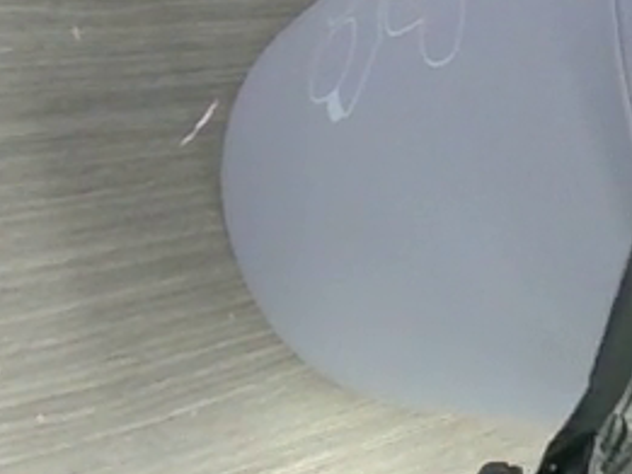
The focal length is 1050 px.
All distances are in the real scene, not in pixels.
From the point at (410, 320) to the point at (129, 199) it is 13.9 centimetres.
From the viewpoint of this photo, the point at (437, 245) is 30.9 centimetres away.
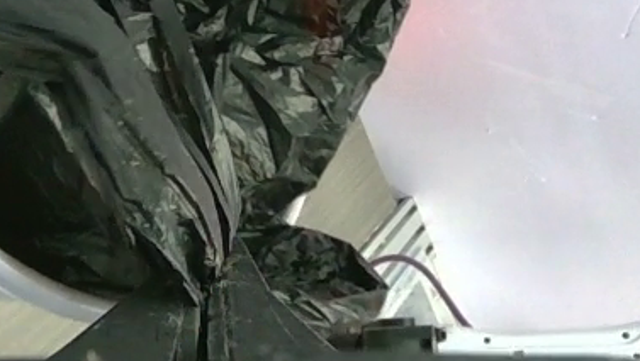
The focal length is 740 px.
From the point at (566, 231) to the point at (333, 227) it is 28.6 centimetres.
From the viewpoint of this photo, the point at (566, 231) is 92.8 centimetres away.
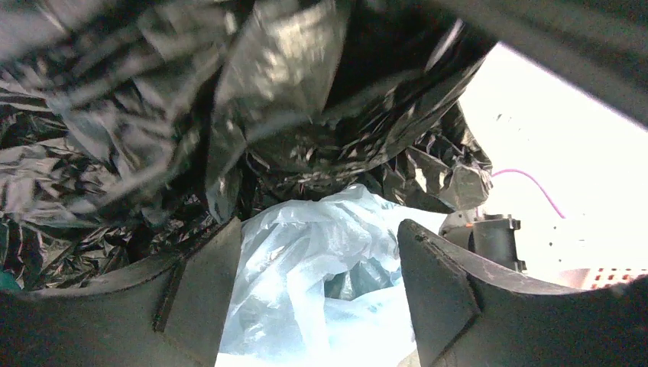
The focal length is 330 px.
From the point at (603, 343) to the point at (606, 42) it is 3.9 centimetres.
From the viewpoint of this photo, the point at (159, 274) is 8.1 centimetres away.
